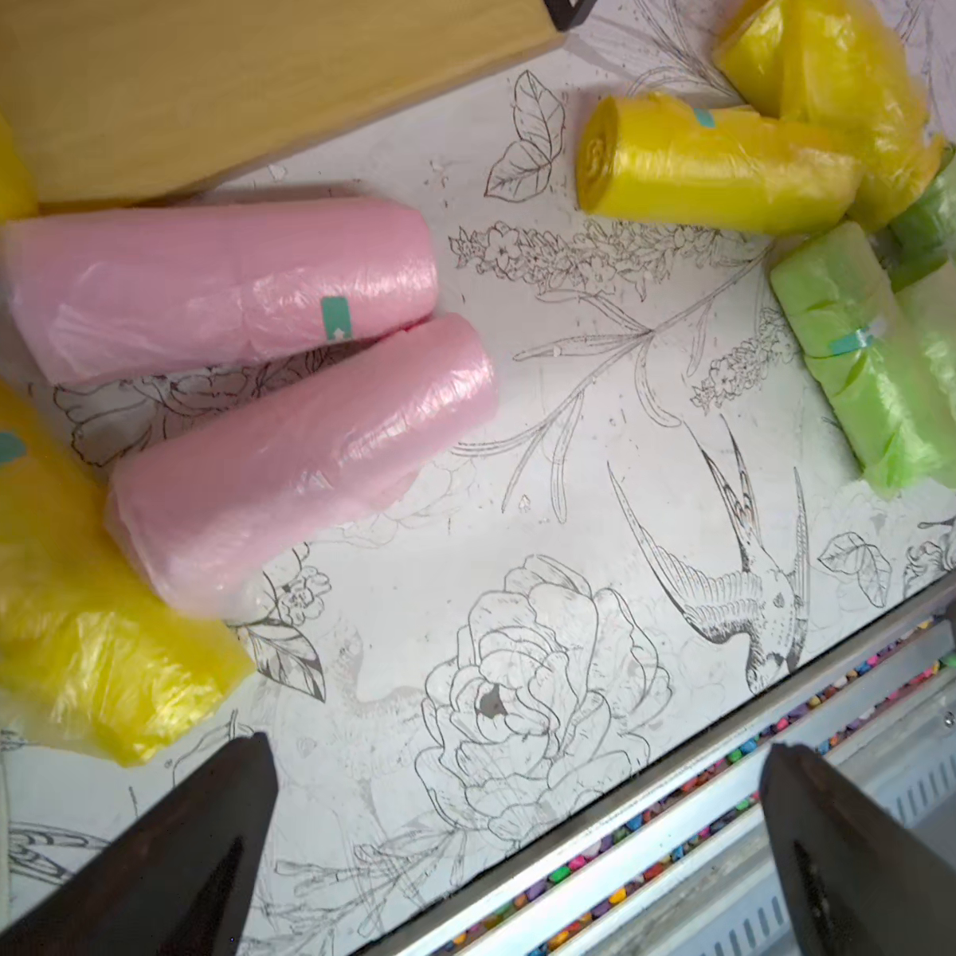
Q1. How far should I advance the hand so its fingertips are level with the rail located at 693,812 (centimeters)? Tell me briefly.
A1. The rail located at 693,812: 12.9 cm.

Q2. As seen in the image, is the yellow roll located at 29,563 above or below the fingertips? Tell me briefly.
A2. In the image, the yellow roll located at 29,563 is above the fingertips.

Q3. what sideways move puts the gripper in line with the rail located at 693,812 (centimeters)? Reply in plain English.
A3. Roughly 9.8 cm to the right for the rail located at 693,812.

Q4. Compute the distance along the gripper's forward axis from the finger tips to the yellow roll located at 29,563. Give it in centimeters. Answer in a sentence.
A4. That'd be 7.6 cm.

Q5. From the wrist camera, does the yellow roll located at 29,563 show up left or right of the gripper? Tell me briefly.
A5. Left.

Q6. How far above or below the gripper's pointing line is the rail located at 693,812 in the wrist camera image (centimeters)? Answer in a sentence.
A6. The rail located at 693,812 is 21.6 cm down.

